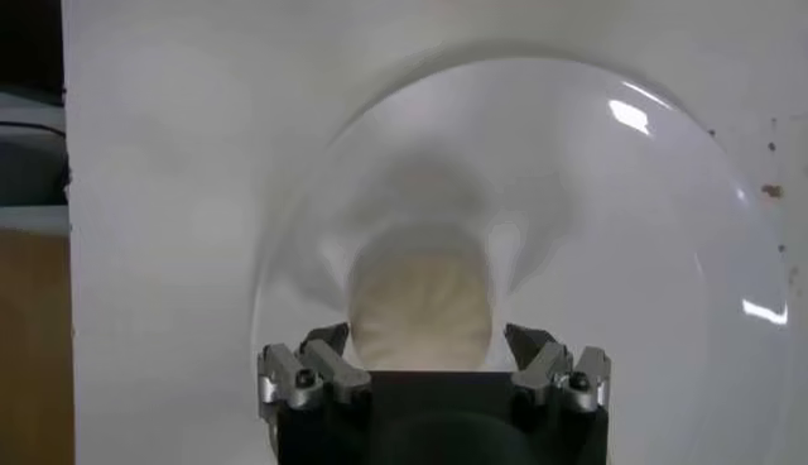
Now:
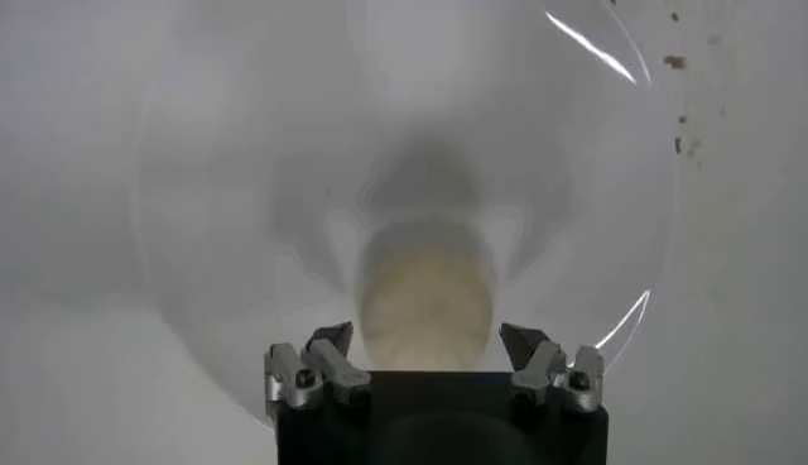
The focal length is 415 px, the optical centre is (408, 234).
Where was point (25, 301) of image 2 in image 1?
[131, 444]
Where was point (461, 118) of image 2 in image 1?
[568, 253]
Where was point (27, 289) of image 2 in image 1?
[133, 433]
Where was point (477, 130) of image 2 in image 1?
[584, 266]
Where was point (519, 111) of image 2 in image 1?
[626, 247]
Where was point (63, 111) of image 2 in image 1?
[175, 251]
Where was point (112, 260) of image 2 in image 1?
[219, 402]
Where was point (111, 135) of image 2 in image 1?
[221, 275]
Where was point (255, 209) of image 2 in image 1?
[366, 349]
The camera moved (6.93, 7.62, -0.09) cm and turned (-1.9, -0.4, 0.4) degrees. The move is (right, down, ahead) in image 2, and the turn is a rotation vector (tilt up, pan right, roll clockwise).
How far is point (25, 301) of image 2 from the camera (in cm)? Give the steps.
In image 1: (131, 444)
Lens distortion: small
Corrected for the turn = (131, 444) rotated by (1.9, 0.4, -0.4) degrees = (141, 428)
Shift in y = 428 − 301 = 127 px
Pixels from centre = 428 − 234 = 194 px
Depth = (focal length × move down − pixels from centre × move ahead) ÷ shift = (415 × 7.62 − 194 × (-0.09)) ÷ 127 = (3162.3 − (-17.46)) ÷ 127 = 3179.76 ÷ 127 = 25.0 cm
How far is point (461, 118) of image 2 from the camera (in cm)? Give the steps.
In image 1: (568, 253)
Lens distortion: small
Corrected for the turn = (568, 253) rotated by (1.9, 0.4, -0.4) degrees = (571, 238)
Shift in y = 238 − 118 = 120 px
Pixels from centre = 238 − 234 = 4 px
Depth = (focal length × move down − pixels from centre × move ahead) ÷ shift = (415 × 7.62 − 4 × (-0.09)) ÷ 120 = (3162.3 − (-0.36)) ÷ 120 = 3162.66 ÷ 120 = 26.4 cm
